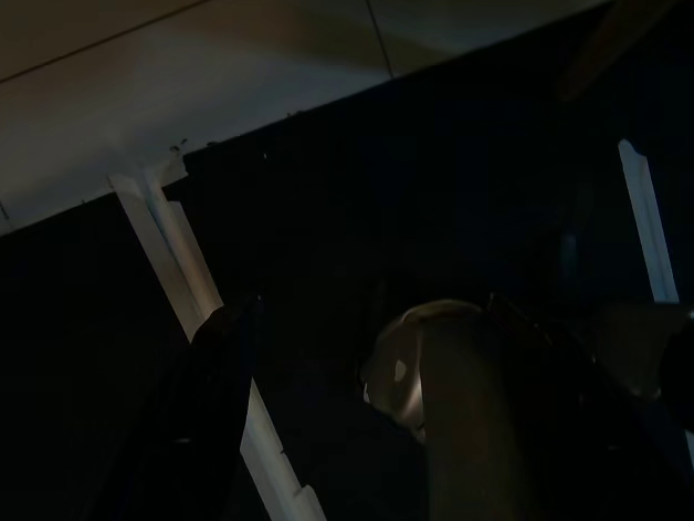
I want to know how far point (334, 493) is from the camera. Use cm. Approx. 62.9 centimetres
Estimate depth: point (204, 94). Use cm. Approx. 57.0 centimetres
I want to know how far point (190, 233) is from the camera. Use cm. Approx. 58.5 centimetres
